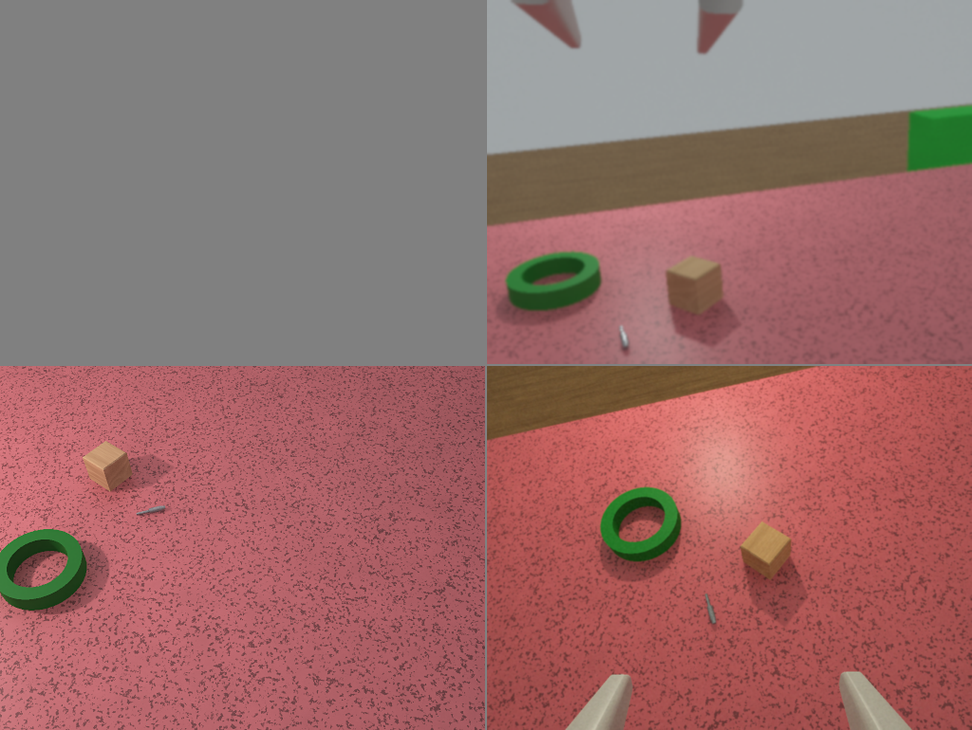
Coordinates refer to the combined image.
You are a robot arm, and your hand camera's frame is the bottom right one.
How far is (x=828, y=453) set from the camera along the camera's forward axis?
1.821 feet

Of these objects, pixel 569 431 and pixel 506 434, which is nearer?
pixel 569 431

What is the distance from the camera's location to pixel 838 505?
507 millimetres

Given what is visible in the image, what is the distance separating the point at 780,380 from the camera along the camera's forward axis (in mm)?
651

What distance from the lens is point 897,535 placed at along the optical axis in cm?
47.4

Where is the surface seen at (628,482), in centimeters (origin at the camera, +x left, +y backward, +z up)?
(16.0, -57.6, 10.3)

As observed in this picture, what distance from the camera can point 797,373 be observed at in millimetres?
654

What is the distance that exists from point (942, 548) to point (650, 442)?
0.47 m

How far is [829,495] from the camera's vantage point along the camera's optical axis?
51.8 cm

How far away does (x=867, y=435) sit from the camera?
563 millimetres

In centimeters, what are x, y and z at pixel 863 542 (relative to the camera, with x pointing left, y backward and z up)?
(-17.6, -47.5, 0.6)

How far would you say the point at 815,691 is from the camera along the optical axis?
1.300 ft

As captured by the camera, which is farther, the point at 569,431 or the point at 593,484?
the point at 569,431

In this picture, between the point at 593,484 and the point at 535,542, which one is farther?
the point at 593,484

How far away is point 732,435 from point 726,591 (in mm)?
275

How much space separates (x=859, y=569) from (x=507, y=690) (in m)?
0.46

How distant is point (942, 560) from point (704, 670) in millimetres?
321
